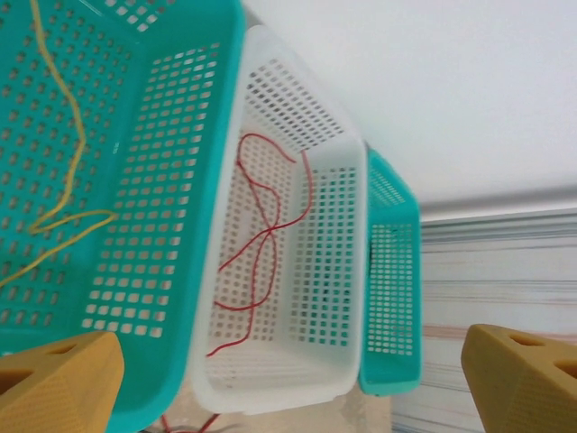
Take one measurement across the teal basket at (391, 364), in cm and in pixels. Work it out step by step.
True size ≈ 35.3 cm
Edges: (389, 394), (399, 177)
Size in pixels = √((399 − 389)² + (394 − 177)²) = 217 px
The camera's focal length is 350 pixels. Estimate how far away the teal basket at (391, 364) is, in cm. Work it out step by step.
Depth = focal length × true size ÷ size in pixels = 350 × 35.3 ÷ 217 = 56.9 cm
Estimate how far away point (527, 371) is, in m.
0.07
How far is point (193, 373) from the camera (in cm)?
23.1
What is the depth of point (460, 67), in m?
0.47
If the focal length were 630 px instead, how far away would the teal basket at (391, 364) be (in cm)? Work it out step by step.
Depth = focal length × true size ÷ size in pixels = 630 × 35.3 ÷ 217 = 102.5 cm
